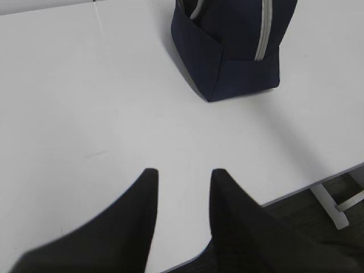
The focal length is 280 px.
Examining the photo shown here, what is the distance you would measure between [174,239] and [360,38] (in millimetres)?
628

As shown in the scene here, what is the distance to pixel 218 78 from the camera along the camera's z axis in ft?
1.527

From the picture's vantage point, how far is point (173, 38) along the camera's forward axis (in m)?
0.573

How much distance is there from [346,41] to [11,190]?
71.8 centimetres

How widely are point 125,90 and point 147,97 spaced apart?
4.4 centimetres

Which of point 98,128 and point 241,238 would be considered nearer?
point 241,238

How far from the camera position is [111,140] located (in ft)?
1.435

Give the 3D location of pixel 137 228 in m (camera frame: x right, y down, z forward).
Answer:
(-0.012, 0.027, 0.074)

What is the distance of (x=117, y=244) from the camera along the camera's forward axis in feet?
0.210

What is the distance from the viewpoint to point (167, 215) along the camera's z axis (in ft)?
1.205

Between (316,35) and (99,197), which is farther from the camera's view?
(316,35)

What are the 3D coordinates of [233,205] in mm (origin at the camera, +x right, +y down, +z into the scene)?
(16, 25, 89)

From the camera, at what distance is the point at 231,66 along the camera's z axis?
44.8cm

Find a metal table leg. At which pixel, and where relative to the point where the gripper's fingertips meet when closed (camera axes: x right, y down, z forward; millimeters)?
[330, 208], offset (674, 337, 1169)

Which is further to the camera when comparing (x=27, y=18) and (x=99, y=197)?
(x=27, y=18)

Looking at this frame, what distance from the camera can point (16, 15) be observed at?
0.641m

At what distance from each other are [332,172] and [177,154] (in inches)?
9.23

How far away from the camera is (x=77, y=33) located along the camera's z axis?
0.610 metres
